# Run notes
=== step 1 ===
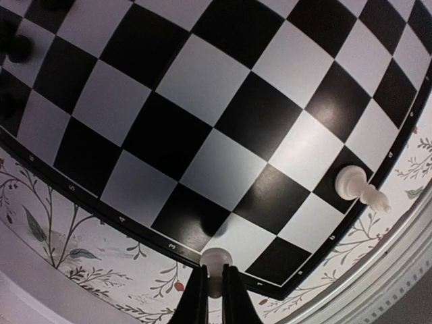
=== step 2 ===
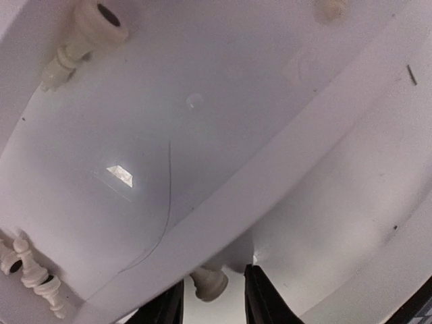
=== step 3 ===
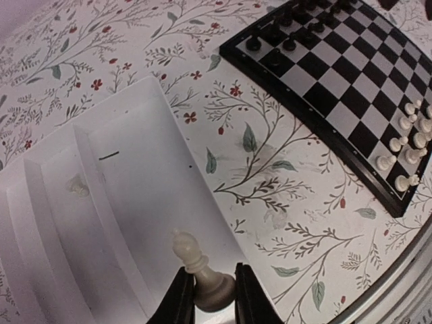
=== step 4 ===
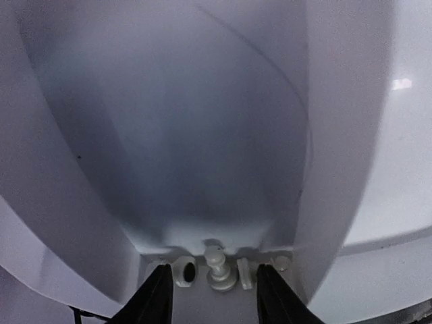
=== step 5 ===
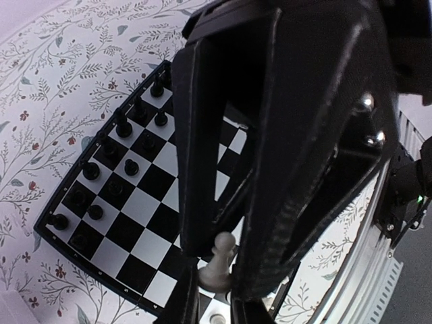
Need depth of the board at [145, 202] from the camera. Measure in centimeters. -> 23.0 cm.
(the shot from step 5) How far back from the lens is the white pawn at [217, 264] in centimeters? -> 8.0 cm.
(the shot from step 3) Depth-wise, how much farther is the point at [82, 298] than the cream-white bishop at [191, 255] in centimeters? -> 10.7 cm.
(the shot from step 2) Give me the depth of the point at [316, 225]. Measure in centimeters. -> 9.4 cm.
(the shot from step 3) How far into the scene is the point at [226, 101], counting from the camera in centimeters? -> 24.3 cm.
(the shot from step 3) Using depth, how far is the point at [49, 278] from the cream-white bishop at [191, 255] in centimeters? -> 23.8 cm.
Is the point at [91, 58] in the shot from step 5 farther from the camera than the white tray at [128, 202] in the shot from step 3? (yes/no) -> Yes.
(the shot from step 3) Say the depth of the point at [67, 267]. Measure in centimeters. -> 19.7 cm.
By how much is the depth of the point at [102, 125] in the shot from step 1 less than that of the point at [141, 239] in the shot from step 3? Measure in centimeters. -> 10.6 cm.
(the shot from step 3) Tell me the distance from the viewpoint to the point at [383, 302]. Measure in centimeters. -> 17.6 cm.
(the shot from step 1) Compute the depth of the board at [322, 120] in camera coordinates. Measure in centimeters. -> 10.6 cm.
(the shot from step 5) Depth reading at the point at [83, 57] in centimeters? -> 30.2 cm.
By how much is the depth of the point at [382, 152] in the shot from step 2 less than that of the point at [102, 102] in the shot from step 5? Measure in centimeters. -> 19.3 cm.
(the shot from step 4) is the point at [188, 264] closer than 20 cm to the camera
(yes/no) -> Yes.
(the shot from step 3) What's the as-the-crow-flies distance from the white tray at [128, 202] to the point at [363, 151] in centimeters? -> 24.6 cm.
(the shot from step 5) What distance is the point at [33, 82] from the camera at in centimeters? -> 27.0 cm.
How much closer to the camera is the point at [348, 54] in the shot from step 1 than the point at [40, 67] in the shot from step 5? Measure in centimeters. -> 18.5 cm.
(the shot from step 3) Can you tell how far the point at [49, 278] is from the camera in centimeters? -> 19.6 cm.
